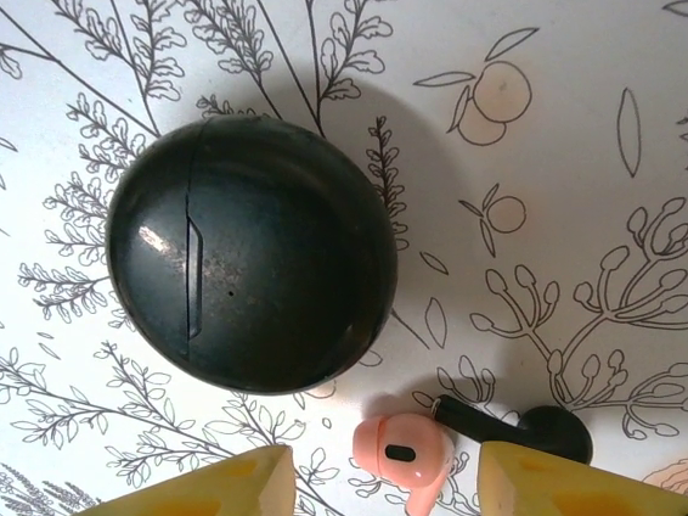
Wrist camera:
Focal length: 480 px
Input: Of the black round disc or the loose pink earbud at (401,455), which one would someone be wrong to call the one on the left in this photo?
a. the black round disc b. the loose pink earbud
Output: b. the loose pink earbud
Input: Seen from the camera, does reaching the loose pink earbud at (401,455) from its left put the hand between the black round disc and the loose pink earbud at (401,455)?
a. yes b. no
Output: a. yes
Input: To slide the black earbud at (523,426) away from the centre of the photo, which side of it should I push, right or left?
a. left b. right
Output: a. left
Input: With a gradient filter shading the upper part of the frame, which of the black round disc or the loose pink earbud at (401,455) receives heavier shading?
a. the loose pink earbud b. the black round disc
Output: b. the black round disc
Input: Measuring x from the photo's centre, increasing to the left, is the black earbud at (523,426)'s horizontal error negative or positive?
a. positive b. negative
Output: b. negative
